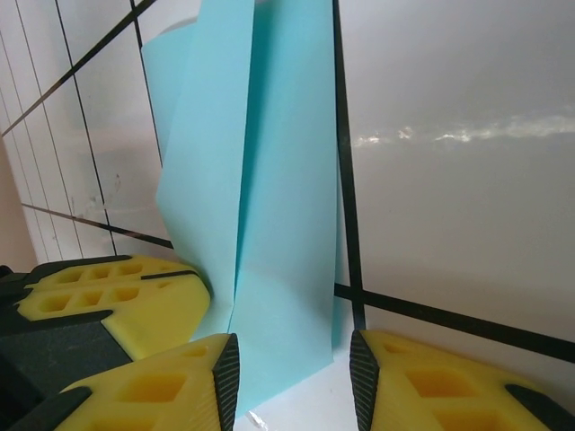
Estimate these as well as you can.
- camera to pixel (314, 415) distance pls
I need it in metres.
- Estimated at 0.120 metres.
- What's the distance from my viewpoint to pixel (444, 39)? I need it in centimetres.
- I'd estimate 6.4 centimetres.
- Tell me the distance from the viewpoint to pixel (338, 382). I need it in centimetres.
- The camera is 10.7 centimetres from pixel (338, 382).
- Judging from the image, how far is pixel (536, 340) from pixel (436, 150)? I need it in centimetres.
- Around 4.0 centimetres.
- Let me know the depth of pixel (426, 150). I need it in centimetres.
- The camera is 7.1 centimetres from pixel (426, 150).
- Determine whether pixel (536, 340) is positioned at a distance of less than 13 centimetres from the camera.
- yes
